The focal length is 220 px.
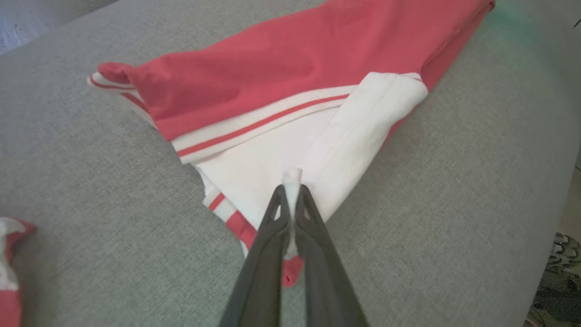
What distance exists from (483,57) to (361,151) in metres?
0.227

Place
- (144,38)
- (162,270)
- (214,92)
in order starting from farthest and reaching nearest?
1. (144,38)
2. (214,92)
3. (162,270)

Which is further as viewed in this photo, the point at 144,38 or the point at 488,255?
the point at 144,38

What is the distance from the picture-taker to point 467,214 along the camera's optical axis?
6.44 inches

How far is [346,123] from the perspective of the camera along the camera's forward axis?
137mm

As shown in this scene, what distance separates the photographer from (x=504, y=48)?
0.249 meters

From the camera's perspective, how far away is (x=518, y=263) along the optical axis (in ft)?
0.528

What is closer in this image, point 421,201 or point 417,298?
point 417,298

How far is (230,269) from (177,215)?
0.045 meters

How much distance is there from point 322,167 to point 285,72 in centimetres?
7.8

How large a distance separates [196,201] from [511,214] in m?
0.241

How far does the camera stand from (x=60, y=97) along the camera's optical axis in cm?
15.7

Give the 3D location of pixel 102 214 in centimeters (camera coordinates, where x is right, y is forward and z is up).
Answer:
(-11.1, 12.7, -2.4)

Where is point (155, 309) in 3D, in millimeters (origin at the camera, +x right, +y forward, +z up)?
(-71, 114, -72)

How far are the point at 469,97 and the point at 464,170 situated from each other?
0.265ft

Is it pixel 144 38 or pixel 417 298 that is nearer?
pixel 417 298

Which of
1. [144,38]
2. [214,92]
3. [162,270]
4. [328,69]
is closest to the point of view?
[162,270]

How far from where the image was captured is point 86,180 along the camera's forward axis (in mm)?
134

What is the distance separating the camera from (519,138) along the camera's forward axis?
0.202 metres

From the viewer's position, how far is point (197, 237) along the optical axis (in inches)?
5.09

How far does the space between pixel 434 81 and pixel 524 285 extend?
0.180 meters

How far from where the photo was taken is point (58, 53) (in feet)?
0.584

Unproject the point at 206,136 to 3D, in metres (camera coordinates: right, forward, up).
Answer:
(-0.053, 0.140, 0.023)
